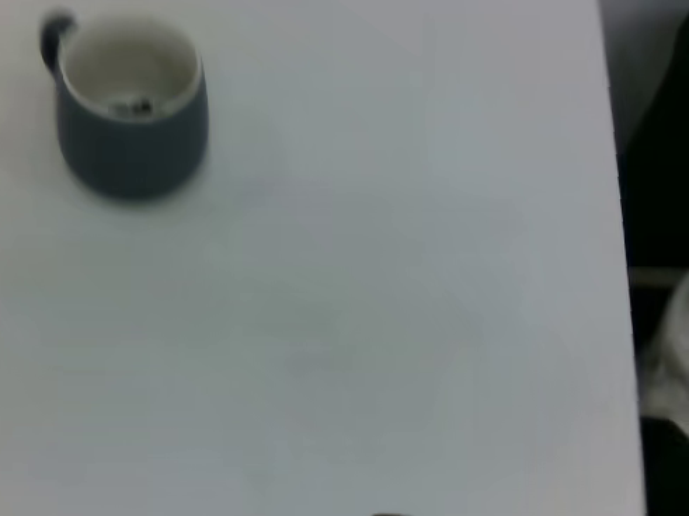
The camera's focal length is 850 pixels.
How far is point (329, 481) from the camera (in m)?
0.490
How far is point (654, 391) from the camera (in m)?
0.779
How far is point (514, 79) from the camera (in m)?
0.610
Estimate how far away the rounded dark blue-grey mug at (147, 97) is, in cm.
50.4
